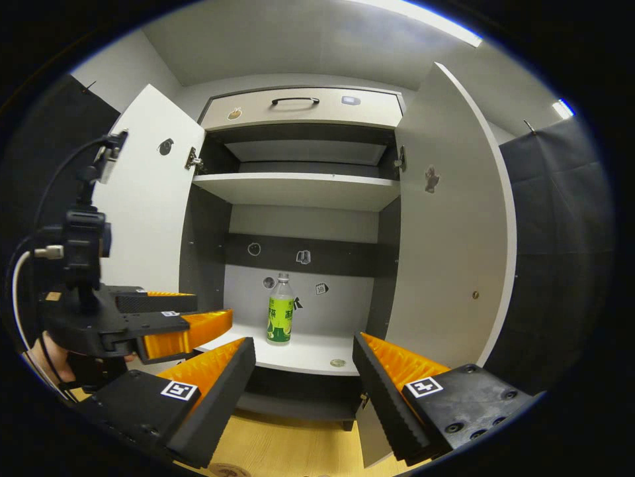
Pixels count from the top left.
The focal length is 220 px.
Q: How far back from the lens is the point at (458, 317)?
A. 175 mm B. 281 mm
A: A
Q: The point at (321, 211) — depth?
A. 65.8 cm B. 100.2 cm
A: A
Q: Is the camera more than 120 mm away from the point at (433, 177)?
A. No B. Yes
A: B
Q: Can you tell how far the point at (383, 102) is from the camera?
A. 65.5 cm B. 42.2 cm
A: B
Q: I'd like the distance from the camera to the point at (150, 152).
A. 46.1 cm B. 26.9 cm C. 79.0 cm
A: B
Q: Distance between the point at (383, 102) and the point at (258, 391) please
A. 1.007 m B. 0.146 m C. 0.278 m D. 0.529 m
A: A
